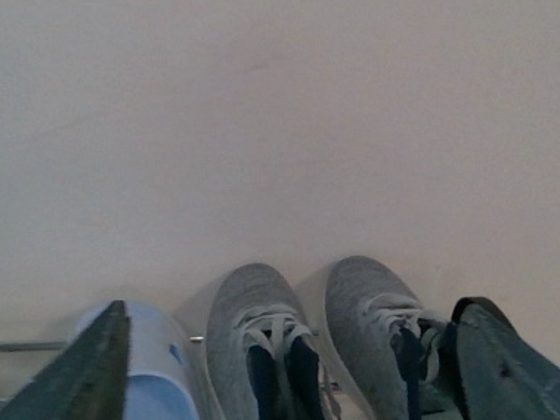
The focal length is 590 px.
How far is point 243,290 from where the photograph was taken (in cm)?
51.1

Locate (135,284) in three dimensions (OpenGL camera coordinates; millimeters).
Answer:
(-139, -71, -558)

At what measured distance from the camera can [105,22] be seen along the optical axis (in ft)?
1.34

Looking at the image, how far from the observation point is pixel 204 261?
1.801ft

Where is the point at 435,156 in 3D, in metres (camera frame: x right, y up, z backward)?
(0.131, 0.046, -0.508)

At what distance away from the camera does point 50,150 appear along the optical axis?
46.3cm

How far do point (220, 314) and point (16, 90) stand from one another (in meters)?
0.24

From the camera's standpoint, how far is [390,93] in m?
0.47

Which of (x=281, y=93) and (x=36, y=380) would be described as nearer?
(x=36, y=380)

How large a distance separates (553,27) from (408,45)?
0.366 ft

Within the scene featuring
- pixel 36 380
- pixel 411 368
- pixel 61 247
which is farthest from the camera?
pixel 61 247

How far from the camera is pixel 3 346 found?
53.7 cm

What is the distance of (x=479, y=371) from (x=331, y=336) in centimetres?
43.9

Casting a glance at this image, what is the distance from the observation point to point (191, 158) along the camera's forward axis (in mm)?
481

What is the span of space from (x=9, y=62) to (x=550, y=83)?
420mm

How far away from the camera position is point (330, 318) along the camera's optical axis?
52.6cm

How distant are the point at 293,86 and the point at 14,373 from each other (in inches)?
16.43

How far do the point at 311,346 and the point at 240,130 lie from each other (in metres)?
0.18

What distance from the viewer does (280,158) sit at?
0.49m

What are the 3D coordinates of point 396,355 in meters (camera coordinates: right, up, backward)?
(0.079, -0.099, -0.410)

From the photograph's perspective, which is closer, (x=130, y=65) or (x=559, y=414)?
(x=559, y=414)

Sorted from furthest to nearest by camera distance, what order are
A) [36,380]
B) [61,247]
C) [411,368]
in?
[61,247] > [411,368] > [36,380]

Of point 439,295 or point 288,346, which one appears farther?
point 439,295
